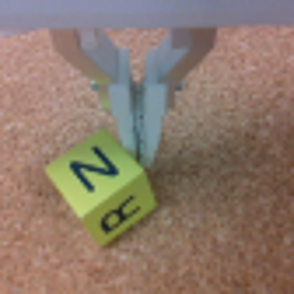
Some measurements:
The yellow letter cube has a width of 1.3 inches.
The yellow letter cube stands 1.4 inches high.
